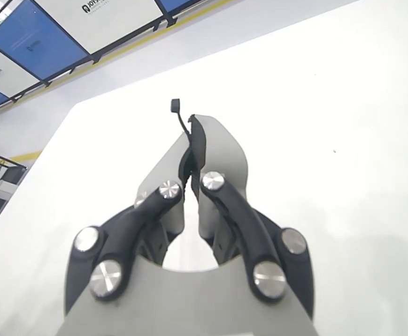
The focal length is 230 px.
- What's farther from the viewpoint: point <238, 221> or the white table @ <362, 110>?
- the white table @ <362, 110>
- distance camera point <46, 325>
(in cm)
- 34.6 cm, roughly.
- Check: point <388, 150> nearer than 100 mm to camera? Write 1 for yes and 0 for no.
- 0
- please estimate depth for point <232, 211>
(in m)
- It's roughly 0.078 m from the lens.
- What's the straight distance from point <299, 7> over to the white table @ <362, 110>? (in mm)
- My estimate is 1514 mm.
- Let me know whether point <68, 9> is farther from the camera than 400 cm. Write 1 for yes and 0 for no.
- 0
